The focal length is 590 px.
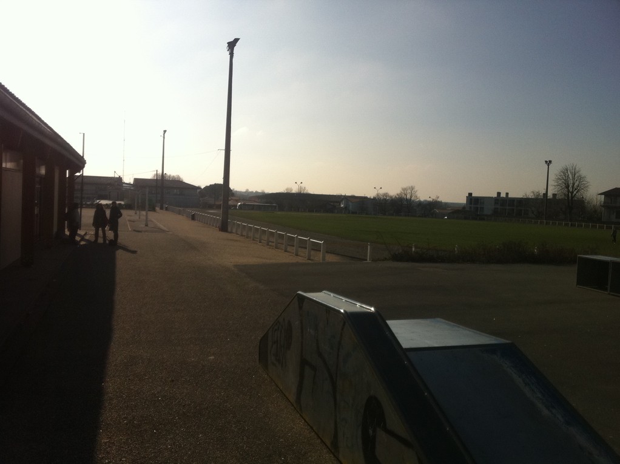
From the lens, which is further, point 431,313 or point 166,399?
point 431,313

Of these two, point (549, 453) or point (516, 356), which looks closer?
point (549, 453)

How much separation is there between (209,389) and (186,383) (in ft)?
1.02

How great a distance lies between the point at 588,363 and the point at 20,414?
6.45 m

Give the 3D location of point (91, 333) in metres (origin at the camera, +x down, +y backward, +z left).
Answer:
(1.40, -8.11, 3.00)

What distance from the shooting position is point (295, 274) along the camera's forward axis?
51.0 feet

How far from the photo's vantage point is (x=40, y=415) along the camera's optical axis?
16.2 ft

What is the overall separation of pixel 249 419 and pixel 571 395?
3377 millimetres

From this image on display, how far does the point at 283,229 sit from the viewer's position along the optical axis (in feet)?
147

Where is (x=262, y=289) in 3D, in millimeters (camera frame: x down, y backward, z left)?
(1238, -12742, 1015)

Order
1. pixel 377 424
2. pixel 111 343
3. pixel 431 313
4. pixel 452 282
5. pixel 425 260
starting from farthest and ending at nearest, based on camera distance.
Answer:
1. pixel 425 260
2. pixel 452 282
3. pixel 431 313
4. pixel 111 343
5. pixel 377 424

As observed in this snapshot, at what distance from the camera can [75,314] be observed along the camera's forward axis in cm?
940

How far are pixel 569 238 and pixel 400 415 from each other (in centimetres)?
4992

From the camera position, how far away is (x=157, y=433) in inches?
183

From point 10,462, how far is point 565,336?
7754 mm

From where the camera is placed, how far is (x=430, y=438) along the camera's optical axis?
3326mm

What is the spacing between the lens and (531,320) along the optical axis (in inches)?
405

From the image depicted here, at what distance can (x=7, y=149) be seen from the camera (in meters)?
14.6

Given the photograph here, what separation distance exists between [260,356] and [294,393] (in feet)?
4.35

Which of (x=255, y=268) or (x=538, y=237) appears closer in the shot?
(x=255, y=268)

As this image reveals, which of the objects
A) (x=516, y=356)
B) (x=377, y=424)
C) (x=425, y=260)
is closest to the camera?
(x=377, y=424)

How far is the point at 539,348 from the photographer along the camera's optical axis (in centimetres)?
816

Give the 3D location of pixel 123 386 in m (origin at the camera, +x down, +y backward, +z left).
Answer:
(1.52, -5.81, 1.84)
